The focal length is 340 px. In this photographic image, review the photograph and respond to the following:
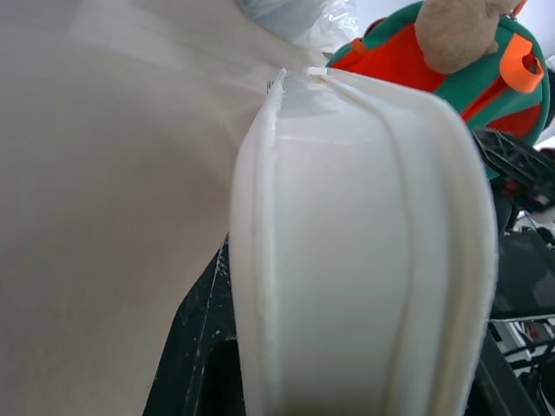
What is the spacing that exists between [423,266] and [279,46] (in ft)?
1.736

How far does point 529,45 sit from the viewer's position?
0.302m

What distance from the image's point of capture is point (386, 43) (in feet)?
1.209

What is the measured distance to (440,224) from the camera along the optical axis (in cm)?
7.1

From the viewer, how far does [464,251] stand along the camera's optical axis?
0.071 meters

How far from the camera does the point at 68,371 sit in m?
0.108

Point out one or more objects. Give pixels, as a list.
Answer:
- white box [364,261]

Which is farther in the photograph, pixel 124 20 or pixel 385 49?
pixel 385 49

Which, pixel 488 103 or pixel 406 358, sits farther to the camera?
pixel 488 103

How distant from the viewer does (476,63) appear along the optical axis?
0.319 m

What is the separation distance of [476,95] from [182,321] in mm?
357

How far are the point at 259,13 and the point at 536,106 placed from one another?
13.60 inches

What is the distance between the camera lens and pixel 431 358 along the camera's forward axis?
6.5cm

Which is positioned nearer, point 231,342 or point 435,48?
point 231,342

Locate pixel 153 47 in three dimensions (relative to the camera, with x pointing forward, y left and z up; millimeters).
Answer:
(256, 94, 122)

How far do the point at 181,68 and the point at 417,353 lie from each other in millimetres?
270

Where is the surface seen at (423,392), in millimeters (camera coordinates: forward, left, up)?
(64, -27, -35)

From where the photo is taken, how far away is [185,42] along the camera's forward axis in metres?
0.297
